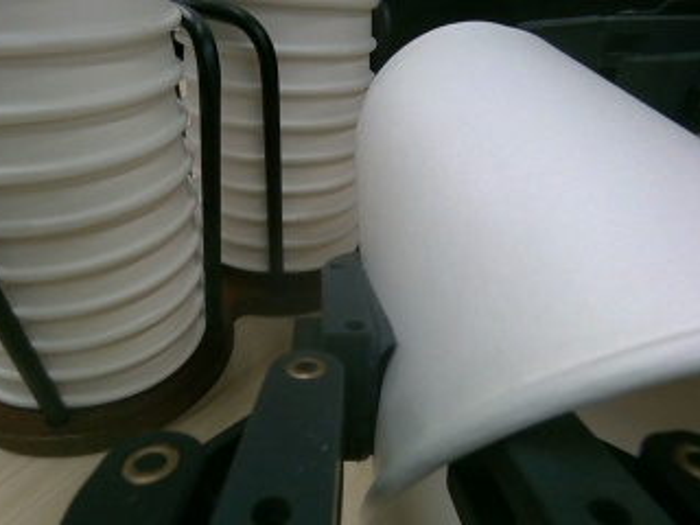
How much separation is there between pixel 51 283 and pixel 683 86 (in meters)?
0.229

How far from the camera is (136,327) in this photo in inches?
5.96

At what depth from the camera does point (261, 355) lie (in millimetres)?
203

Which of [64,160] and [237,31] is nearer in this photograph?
[64,160]

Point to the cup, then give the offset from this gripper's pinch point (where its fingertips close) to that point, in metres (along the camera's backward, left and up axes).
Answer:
[561,239], offset (0.054, -0.022, 0.010)

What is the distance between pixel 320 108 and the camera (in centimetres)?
18.8

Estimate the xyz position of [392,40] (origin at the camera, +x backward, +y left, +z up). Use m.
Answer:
(-0.229, -0.020, 0.107)

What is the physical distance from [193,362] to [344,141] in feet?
0.360

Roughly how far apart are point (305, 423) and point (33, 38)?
3.91 inches

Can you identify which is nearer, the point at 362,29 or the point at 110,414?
the point at 110,414

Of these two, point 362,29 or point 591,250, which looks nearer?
point 591,250

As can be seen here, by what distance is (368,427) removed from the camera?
0.078 m

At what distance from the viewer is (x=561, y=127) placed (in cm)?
7.1

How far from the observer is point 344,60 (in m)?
0.186

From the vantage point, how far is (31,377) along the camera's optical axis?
14.0 centimetres

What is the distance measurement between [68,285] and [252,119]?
0.091 m

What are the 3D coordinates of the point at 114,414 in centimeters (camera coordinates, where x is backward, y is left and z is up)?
(-15.9, 8.1, -5.3)

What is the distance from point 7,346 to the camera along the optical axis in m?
0.132
